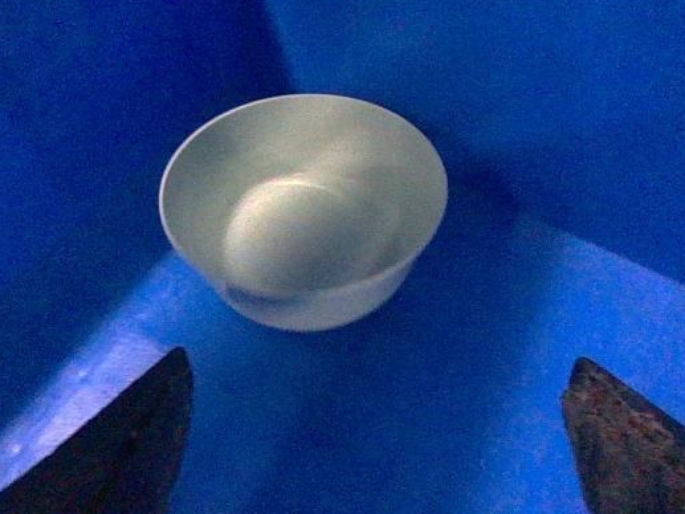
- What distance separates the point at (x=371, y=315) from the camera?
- About 24.5 cm.
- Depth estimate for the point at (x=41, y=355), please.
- About 22.5 cm.
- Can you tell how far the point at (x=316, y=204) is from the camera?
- About 27.8 cm.
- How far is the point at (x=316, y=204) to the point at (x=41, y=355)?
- About 14.5 cm.
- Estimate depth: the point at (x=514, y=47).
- About 21.9 cm.
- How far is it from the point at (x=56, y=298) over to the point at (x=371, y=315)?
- About 14.5 cm.
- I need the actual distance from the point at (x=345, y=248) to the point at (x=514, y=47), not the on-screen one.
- About 11.7 cm.
